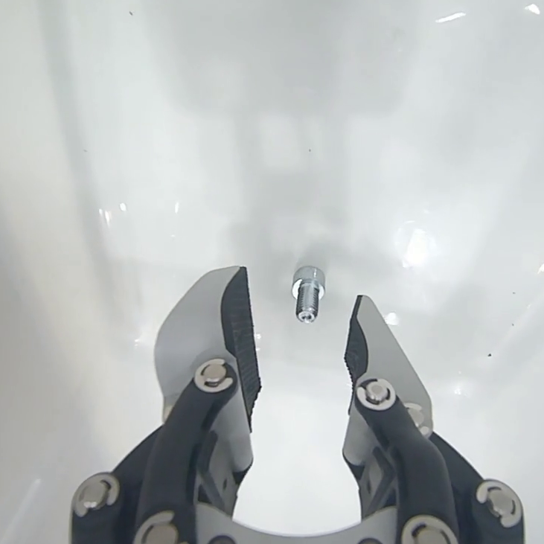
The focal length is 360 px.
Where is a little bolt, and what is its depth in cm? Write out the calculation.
Pixel: (309, 296)
Endpoints: (308, 266), (308, 323)
Size in the image = 323 − 266 = 57 px
True size ≈ 2.2 cm
Depth = focal length × true size ÷ size in the image = 360 × 2.2 ÷ 57 = 13.9 cm
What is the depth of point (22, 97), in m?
0.10
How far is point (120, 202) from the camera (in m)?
0.12
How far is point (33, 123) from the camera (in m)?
0.11
